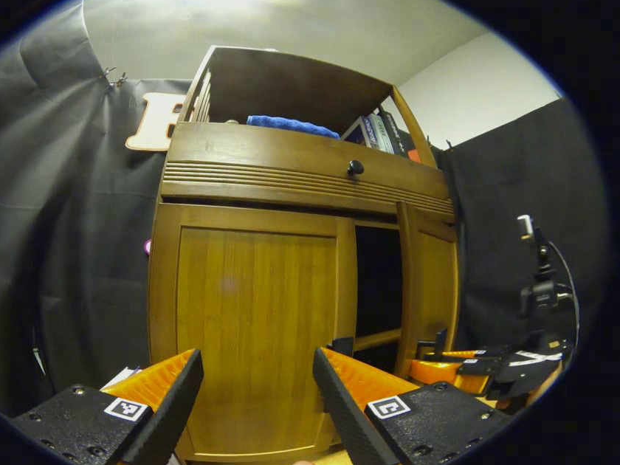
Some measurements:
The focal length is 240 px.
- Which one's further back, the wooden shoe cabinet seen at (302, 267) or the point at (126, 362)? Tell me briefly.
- The point at (126, 362), I'd say.
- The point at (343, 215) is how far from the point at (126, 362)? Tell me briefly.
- Around 70.2cm, point to point.
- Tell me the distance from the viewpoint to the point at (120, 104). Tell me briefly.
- Around 52.1cm.
